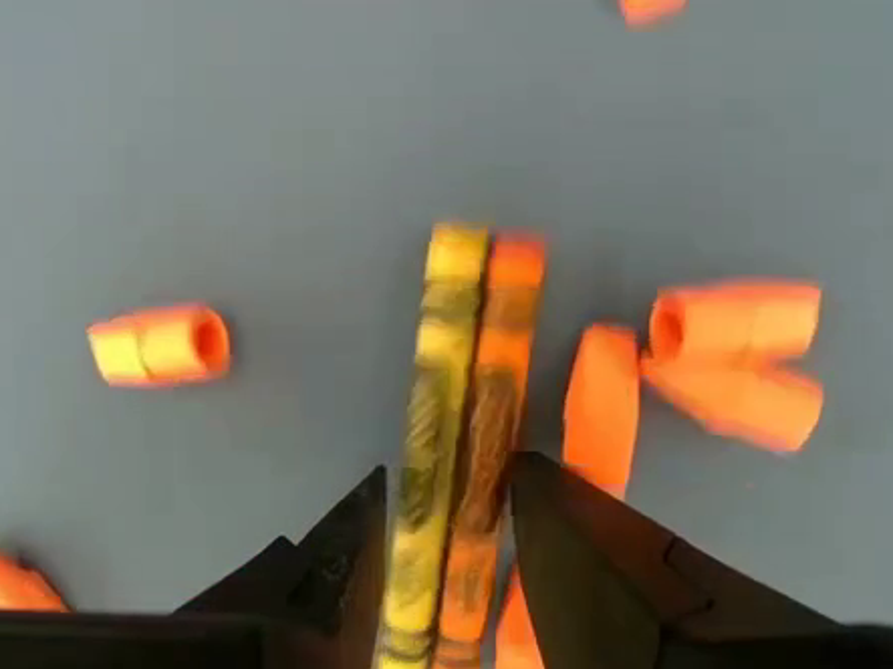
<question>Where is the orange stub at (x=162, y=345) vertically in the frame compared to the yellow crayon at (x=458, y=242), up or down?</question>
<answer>Down.</answer>
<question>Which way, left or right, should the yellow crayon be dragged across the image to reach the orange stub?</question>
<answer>Left.</answer>
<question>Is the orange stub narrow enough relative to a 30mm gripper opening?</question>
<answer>Yep.</answer>
